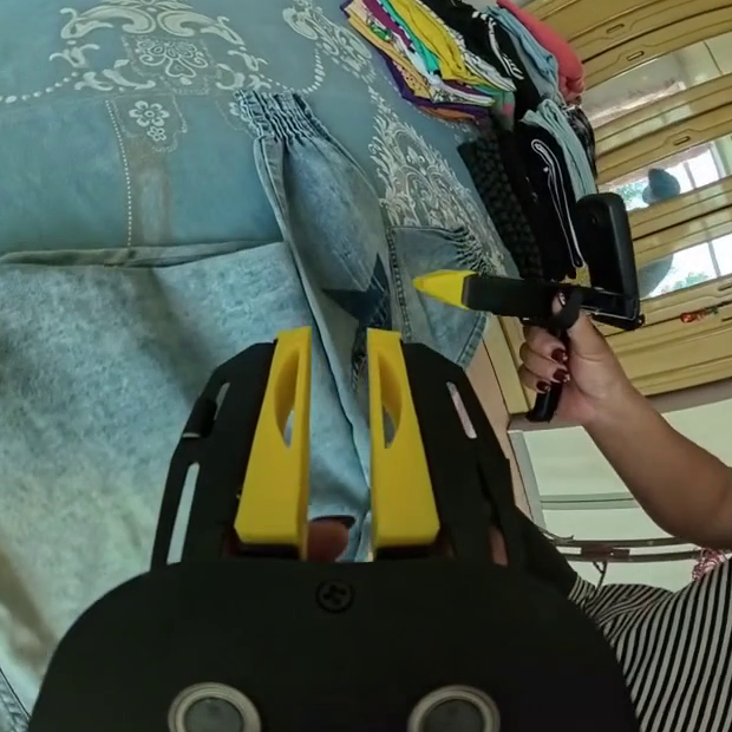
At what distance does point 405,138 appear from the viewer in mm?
551

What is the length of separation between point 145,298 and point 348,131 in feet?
1.358

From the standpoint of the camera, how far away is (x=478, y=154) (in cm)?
71.5

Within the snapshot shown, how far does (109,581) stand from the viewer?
0.508 feet

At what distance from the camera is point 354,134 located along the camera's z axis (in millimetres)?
443

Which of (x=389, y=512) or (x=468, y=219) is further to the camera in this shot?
(x=468, y=219)

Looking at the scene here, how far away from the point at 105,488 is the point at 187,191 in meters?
0.257

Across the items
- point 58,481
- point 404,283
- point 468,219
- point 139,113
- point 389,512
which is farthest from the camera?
point 468,219

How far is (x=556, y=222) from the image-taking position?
28.17 inches

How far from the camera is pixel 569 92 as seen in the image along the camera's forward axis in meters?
0.802

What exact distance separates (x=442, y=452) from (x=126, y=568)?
23.7cm

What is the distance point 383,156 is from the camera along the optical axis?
0.480 meters

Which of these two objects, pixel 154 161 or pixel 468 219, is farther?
pixel 468 219

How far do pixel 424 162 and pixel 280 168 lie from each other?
1.387 ft

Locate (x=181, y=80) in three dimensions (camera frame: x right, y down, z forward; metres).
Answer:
(-0.204, -0.322, 0.246)

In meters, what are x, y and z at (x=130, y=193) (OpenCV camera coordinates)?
(-0.198, -0.144, 0.209)

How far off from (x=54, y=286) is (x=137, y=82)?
252 millimetres

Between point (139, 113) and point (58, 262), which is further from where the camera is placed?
point (139, 113)

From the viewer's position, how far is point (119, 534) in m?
0.171

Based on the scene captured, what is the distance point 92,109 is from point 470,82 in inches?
30.25

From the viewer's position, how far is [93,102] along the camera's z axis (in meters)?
0.177

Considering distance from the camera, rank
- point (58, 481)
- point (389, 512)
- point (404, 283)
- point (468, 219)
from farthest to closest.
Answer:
point (468, 219) → point (404, 283) → point (58, 481) → point (389, 512)

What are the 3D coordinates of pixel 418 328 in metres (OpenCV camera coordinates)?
(0.067, -0.046, 0.412)
